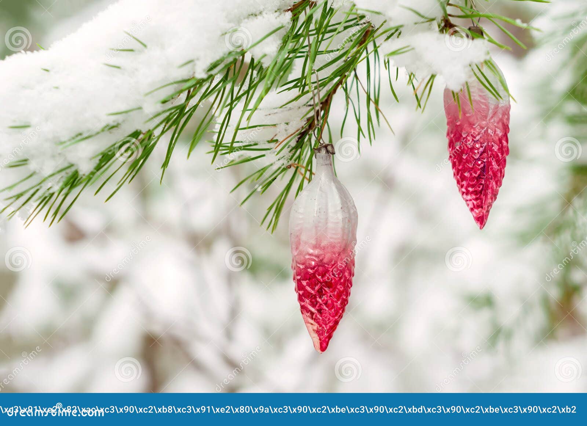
**Question:** I'd like the distance from the camera to the glass pinecone ornament seen at (323, 249). Answer in millimeters. Number only.
**Answer:** 271

**Question:** How far away does the metal wire hook sit from the point where this was shot? Answer in millimeters. Number only.
**Answer:** 296

**Question:** what depth is pixel (202, 54) at
Answer in millimeters. Number only.
**Answer:** 244

**Question:** So how far is the glass pinecone ornament seen at (323, 249) from pixel (100, 145)? Answer in millimeters. Number only.
**Answer:** 100

**Question:** From this vantage point, how far off is pixel (346, 214)? Answer in millimeters. Number only.
**Answer:** 272

